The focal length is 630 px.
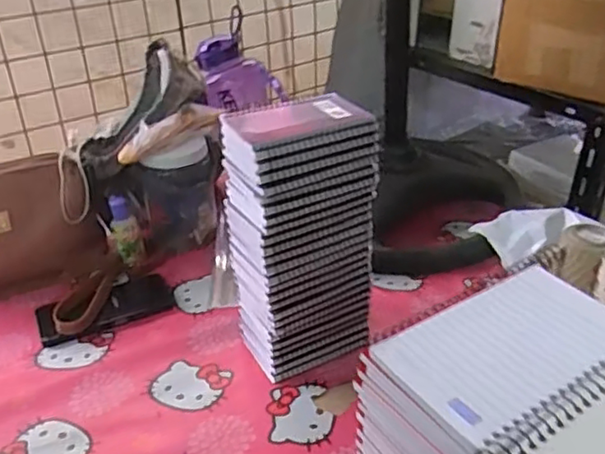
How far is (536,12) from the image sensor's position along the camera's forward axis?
0.925 m

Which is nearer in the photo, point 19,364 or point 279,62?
point 19,364

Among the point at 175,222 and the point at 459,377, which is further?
the point at 175,222

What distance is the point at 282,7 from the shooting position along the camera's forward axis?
3.705 feet

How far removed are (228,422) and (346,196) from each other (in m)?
0.264

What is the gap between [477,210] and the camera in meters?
0.985

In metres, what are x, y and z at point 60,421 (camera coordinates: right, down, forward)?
(-0.251, 0.202, 0.651)

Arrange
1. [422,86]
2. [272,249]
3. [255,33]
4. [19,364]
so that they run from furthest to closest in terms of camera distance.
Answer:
[422,86]
[255,33]
[19,364]
[272,249]

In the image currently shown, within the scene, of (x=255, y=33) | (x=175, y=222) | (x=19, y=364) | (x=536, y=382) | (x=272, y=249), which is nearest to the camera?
(x=536, y=382)

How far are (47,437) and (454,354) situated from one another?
485mm

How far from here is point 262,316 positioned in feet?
2.173

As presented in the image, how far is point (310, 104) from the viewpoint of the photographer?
64.6 cm

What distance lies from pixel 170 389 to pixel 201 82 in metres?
0.506

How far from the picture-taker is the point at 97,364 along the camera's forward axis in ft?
2.381

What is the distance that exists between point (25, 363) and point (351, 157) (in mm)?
451

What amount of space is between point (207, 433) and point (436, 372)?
0.390 m

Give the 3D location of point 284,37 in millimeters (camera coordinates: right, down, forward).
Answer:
(-33, -350, 1158)

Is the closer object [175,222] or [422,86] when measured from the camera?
[175,222]

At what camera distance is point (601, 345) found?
1.059 ft

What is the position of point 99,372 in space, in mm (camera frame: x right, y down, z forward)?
(-233, 166, 719)

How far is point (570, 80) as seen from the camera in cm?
92.6

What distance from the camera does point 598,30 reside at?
867 millimetres

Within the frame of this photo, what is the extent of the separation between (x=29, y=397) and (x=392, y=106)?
0.652m
